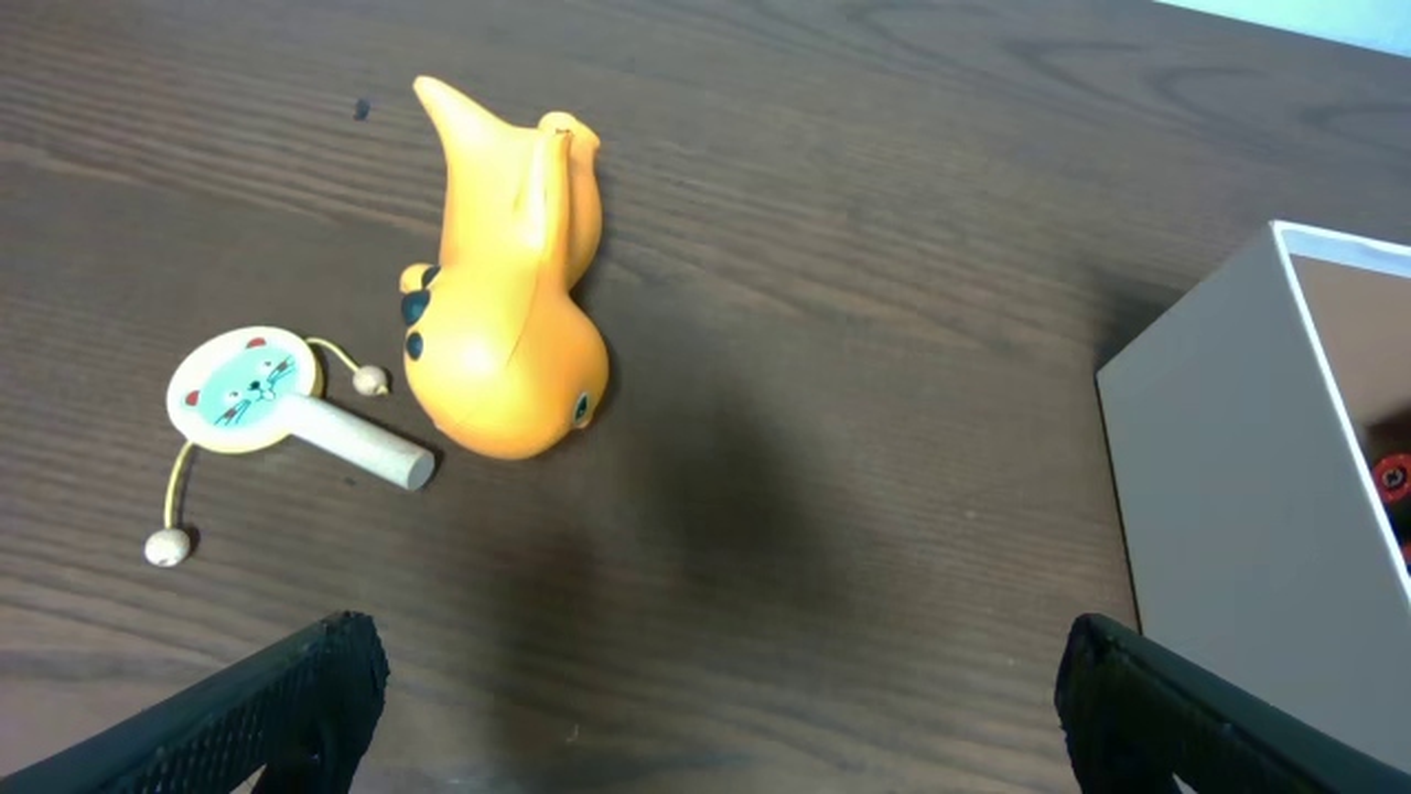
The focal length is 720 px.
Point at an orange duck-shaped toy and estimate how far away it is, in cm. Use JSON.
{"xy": [508, 351], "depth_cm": 22.0}
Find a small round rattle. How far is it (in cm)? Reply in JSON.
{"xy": [248, 382], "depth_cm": 26.0}
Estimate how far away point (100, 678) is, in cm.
21.5
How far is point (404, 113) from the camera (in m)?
0.35
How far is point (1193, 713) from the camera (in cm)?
6.8
